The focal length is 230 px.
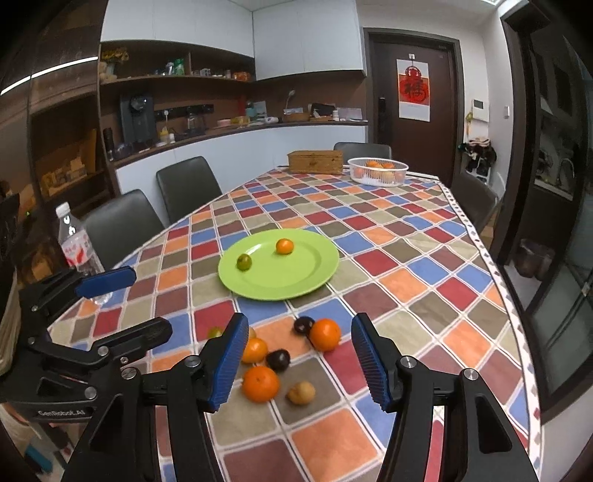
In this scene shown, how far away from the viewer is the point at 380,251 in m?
0.446

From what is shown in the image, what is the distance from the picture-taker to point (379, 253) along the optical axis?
17.45 inches

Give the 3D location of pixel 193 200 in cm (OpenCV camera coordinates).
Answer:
(-58.9, -30.4, 114.0)

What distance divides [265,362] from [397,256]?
0.322 meters

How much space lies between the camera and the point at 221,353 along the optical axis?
3.39 inches

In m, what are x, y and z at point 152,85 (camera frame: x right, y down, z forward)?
(-1.040, -1.205, 1.017)

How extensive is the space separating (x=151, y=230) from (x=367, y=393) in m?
1.011

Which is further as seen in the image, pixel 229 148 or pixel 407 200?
pixel 229 148

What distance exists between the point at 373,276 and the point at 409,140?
7.379ft

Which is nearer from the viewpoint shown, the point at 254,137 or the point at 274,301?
the point at 274,301

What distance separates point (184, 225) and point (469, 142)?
2345 millimetres

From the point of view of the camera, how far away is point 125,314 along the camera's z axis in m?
0.322

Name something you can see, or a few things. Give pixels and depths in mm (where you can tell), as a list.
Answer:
- water bottle (76, 245)
- green fruit (244, 262): 401 mm
- small orange fruit (284, 246): 437 mm
- wooden box (315, 162): 997 mm
- green plate (297, 282): 376 mm

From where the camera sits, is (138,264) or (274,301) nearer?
(274,301)

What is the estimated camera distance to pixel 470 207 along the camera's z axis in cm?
57.5

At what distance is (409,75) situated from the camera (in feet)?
5.131

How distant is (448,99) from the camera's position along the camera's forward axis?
1545 millimetres

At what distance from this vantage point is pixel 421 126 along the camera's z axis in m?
1.838
